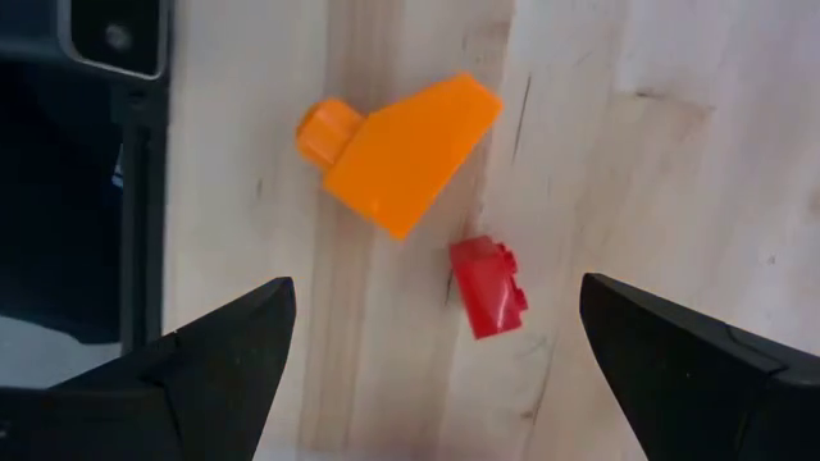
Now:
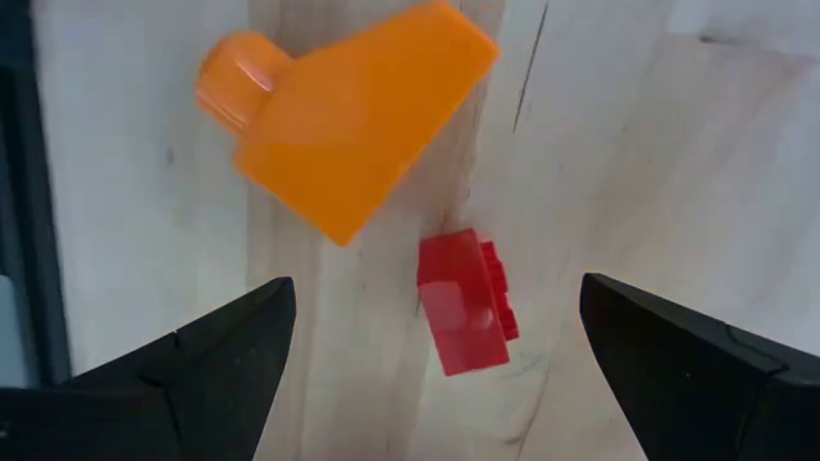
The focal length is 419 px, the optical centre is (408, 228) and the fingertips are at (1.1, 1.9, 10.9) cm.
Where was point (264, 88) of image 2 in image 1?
[344, 137]
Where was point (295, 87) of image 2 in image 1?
[365, 135]
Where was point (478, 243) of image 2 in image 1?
[493, 244]
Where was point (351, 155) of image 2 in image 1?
[406, 176]
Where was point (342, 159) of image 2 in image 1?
[400, 179]
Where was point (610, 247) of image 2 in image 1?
[591, 247]
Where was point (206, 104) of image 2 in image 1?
[304, 148]
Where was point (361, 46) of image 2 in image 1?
[415, 106]
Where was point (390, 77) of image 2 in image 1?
[433, 124]
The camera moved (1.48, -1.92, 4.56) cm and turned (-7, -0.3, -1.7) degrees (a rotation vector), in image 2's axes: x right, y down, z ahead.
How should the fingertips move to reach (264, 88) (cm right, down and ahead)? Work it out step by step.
Same point in image 1: (344, 137)
Lens distortion: small
Without the rotation = (344, 137) rotated by (7, 0.3, 1.7) degrees = (348, 80)
Parallax in x = 348 - 264 = 84 px
Pixels from centre = 348 - 408 = -60 px
Depth = (focal length * move right - pixels from centre * move ahead) / parallax = (419 * 1.48 - (-60) * 4.56) / 84 = (620.12 - (-273.6)) / 84 = 893.72 / 84 = 10.6 cm
Right of the camera = (x - centre x) * depth / focal length = (264 - 408) * 10.6 / 419 = -3.6 cm
Down from the camera = (y - centre y) * depth / focal length = (88 - 228) * 10.6 / 419 = -3.5 cm
From the fingertips = (right, down, depth) - fingertips = (-3.6, -3.5, 10.6) - (1.1, 1.9, 10.9) = (-4.7, -5.4, -0.3) cm
If I closed now, would that point be between the fingertips? no
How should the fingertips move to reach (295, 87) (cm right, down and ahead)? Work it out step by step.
Same point in image 1: (365, 135)
Lens distortion: small
Without the rotation = (365, 135) rotated by (7, 0.3, 1.7) degrees = (369, 78)
Parallax in x = 369 - 295 = 74 px
Pixels from centre = 369 - 408 = -39 px
Depth = (focal length * move right - pixels from centre * move ahead) / parallax = (419 * 1.48 - (-39) * 4.56) / 74 = (620.12 - (-177.84)) / 74 = 797.96 / 74 = 10.8 cm
Right of the camera = (x - centre x) * depth / focal length = (295 - 408) * 10.8 / 419 = -2.9 cm
Down from the camera = (y - centre y) * depth / focal length = (87 - 228) * 10.8 / 419 = -3.6 cm
From the fingertips = (right, down, depth) - fingertips = (-2.9, -3.6, 10.8) - (1.1, 1.9, 10.9) = (-4.0, -5.5, -0.1) cm
If I closed now, would that point be between the fingertips? no
